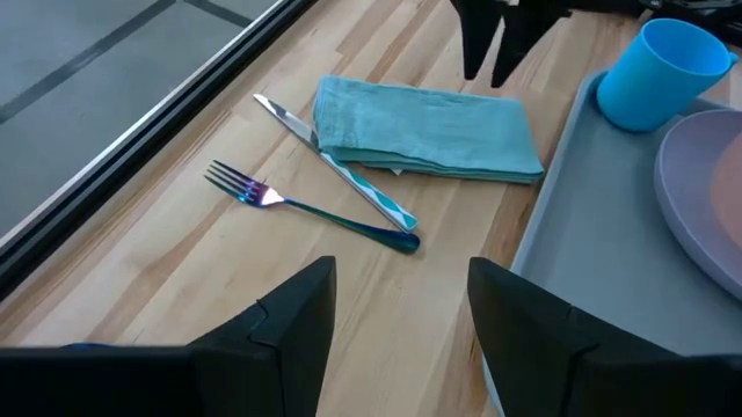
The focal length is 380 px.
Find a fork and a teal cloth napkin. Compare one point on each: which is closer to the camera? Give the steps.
Fork: at (248, 190), depth ≈ 35.5 cm
Teal cloth napkin: at (390, 126), depth ≈ 40.7 cm
Compare the depths: 35.5 < 40.7
Closer: fork
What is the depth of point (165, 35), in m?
1.763
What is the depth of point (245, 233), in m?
0.335
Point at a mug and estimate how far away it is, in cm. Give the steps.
Position in the image: (645, 71)
Edges: (628, 48), (690, 103)
Size in the image = sqrt((690 - 628)^2 + (103 - 48)^2) = 83 px
Real size ≈ 8.4 cm
Distance from the camera = focal length * real size / size in the image = 380 * 8.4 / 83 = 38.5 cm
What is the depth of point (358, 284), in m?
0.321
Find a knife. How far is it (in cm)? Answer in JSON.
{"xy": [398, 214], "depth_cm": 34.8}
